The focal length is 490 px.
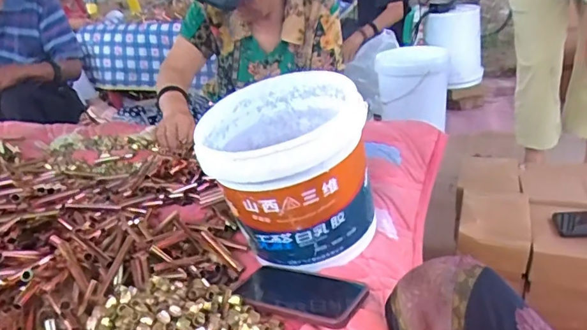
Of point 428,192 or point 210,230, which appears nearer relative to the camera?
point 210,230

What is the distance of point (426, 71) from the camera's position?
225.3 cm

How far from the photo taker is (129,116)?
142.9cm

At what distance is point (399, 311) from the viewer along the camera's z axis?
48.5cm

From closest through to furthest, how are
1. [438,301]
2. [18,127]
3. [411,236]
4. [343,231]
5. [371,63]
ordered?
[438,301], [343,231], [411,236], [18,127], [371,63]

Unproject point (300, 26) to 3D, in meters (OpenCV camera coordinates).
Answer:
(0.019, -0.398, 1.393)

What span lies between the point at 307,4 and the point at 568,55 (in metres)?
0.916

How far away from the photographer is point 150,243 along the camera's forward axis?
0.658m

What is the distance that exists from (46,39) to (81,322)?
1703mm

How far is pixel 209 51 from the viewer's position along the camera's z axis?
1420 millimetres

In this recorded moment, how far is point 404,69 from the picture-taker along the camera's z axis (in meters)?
2.303

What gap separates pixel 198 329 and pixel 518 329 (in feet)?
1.001

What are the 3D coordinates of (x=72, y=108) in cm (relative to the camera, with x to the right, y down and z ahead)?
(-94.1, -24.0, 206.9)

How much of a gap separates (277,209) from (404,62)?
1.908 metres

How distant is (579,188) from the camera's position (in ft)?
3.838

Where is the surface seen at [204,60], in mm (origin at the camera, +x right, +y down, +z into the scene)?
(-255, -299, 1391)

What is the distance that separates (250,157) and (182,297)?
18.5 centimetres

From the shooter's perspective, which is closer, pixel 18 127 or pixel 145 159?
pixel 145 159

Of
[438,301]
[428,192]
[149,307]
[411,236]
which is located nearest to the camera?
[438,301]

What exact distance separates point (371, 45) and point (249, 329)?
2.544 metres

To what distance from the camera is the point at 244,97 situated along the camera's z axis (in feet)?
2.310

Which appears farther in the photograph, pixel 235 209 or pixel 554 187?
pixel 554 187

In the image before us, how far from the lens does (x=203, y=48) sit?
4.569 feet
